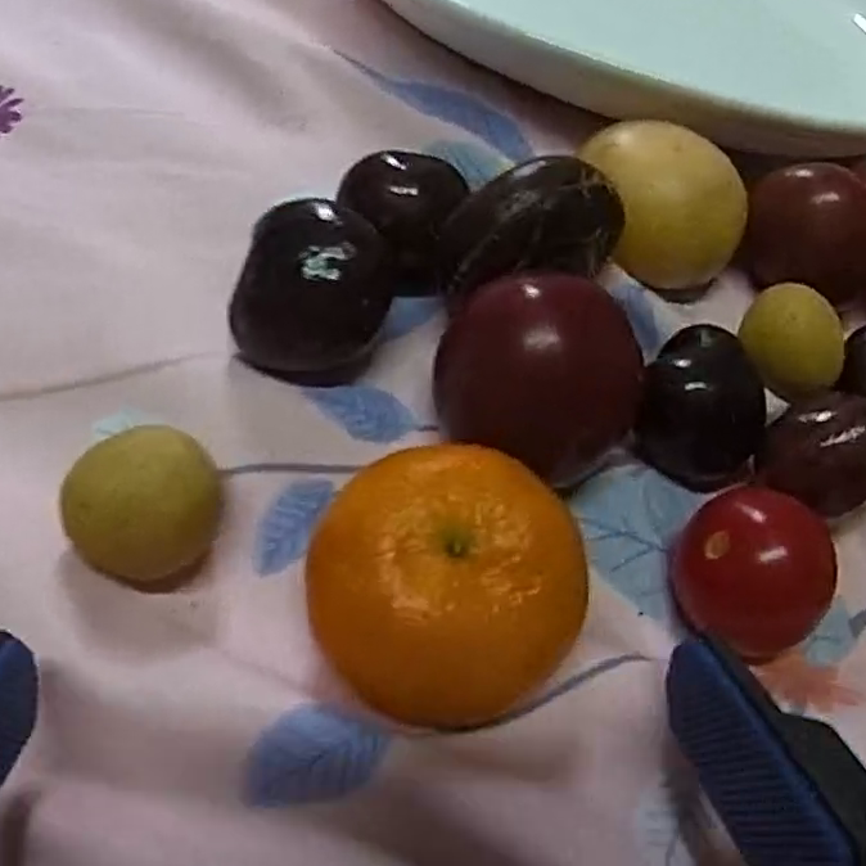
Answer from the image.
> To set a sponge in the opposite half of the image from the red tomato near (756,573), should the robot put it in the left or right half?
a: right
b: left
b
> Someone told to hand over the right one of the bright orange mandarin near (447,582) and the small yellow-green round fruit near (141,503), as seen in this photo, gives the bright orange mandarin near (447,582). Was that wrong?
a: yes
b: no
b
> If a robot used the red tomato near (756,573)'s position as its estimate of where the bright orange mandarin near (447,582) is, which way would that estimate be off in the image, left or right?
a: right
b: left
a
